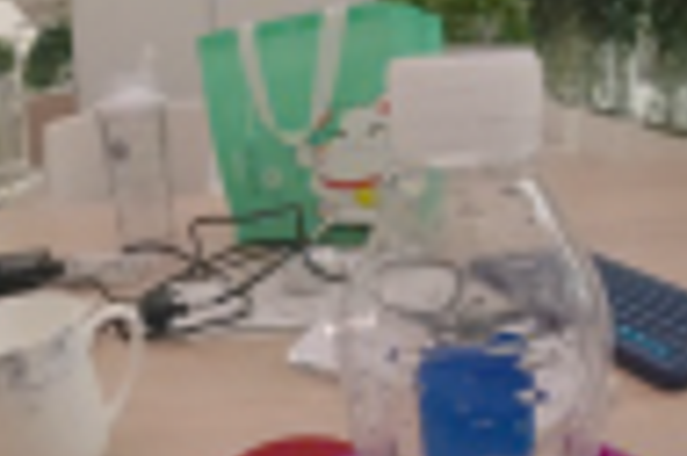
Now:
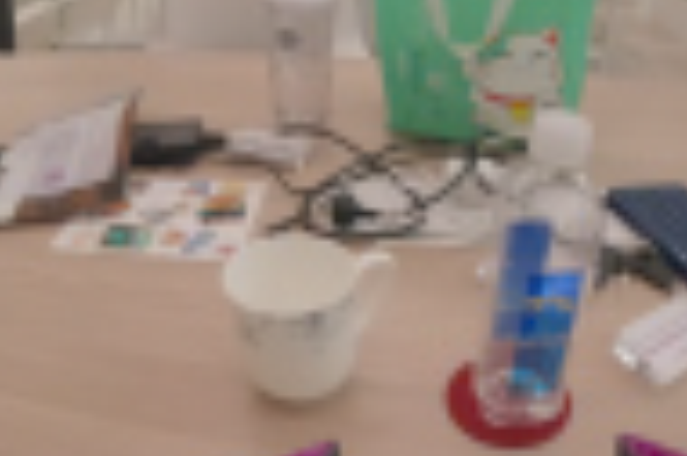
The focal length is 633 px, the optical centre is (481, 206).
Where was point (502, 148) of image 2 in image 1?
[344, 235]
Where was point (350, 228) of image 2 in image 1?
[165, 327]
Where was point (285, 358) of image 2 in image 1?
[2, 422]
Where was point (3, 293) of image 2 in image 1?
out of view
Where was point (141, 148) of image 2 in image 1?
out of view
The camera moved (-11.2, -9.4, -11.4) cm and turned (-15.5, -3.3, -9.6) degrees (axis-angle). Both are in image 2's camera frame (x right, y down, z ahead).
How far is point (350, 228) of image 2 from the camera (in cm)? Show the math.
Match in image 1: (165, 327)
Lens distortion: too large to triangulate
Depth by eye: about 59.7 cm
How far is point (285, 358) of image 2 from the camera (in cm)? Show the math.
Match in image 1: (2, 422)
Lens distortion: too large to triangulate
Depth by eye: about 37.4 cm
